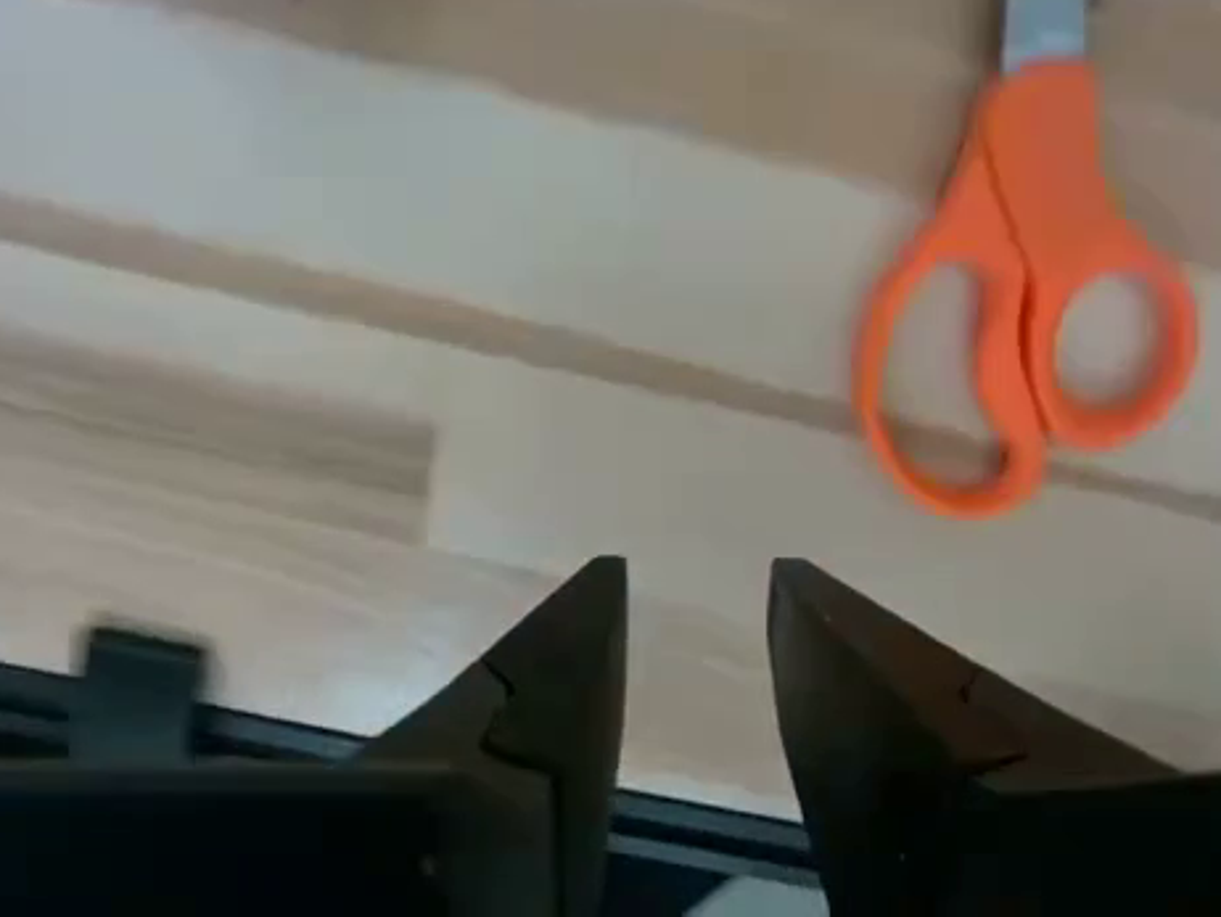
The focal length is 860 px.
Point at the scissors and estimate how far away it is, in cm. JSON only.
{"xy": [1032, 228], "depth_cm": 14.0}
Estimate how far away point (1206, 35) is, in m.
0.129
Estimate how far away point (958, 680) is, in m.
0.071
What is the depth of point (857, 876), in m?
0.076
